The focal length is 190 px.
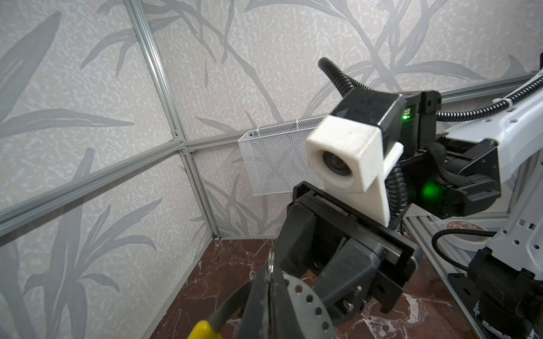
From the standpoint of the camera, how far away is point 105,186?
46.5 centimetres

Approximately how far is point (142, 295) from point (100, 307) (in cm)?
10.4

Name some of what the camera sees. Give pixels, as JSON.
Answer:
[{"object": "yellow sleeve", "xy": [202, 329]}, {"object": "tape roll", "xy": [463, 238]}]

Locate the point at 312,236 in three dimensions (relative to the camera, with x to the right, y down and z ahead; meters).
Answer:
(0.032, 0.048, 0.146)

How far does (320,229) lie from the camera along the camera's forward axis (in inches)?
5.71

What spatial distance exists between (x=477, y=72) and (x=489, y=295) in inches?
19.15

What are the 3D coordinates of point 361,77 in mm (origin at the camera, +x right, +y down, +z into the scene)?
(257, -242, 536)

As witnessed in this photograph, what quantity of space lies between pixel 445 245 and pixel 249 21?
2.642ft

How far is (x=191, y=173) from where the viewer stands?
73.7 cm

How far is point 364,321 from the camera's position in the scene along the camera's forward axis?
16.15 inches

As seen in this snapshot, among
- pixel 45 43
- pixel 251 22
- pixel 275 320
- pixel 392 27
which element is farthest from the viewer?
pixel 251 22

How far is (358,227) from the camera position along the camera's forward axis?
13.8 cm

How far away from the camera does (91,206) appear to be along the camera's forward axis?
43.2 centimetres

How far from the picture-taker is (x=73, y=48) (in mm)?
431

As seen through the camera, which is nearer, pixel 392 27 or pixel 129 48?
pixel 392 27

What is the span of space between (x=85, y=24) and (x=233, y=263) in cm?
72.5

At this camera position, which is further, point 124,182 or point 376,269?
point 124,182

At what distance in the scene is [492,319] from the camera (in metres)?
0.334
